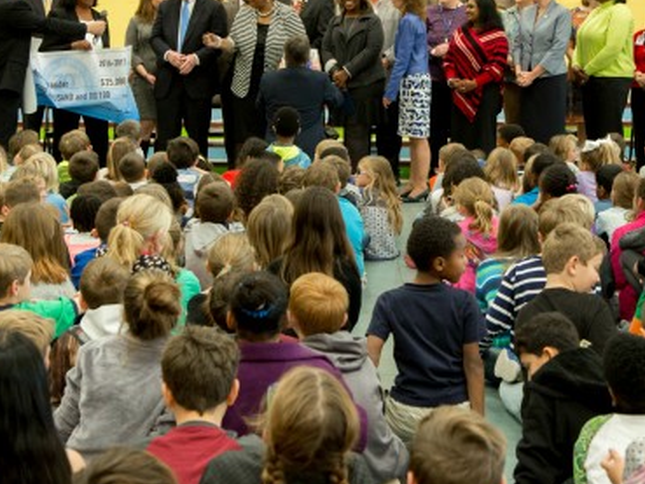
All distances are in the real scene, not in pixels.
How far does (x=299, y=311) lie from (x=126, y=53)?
21.2 ft

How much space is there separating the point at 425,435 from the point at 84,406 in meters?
1.63

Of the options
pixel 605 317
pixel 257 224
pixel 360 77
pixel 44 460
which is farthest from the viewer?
pixel 360 77

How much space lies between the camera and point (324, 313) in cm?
457

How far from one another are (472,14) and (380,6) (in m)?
0.83

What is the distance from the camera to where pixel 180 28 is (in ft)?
35.0

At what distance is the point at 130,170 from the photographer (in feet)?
25.0

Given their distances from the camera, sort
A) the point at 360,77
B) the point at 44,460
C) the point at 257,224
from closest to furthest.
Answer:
the point at 44,460, the point at 257,224, the point at 360,77

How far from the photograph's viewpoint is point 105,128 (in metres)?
11.0

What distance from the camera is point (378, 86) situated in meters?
10.5

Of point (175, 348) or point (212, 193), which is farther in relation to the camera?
point (212, 193)

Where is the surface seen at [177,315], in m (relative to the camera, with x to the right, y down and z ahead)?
(-0.42, 0.21, 4.40)

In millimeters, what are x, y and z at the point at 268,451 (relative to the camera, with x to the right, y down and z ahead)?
(-115, 446, 3264)

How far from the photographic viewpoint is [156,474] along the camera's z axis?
2913 millimetres

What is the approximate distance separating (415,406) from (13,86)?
6.00 meters

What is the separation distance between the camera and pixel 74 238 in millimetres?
6372

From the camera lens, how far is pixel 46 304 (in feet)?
16.3

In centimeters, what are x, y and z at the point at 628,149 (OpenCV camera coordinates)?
(255, -77, 1260)

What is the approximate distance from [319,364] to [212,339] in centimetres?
62

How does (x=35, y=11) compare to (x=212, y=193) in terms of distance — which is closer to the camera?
(x=212, y=193)

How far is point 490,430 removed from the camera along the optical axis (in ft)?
10.2

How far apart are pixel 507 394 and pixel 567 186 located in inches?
56.0

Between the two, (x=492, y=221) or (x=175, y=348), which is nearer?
(x=175, y=348)
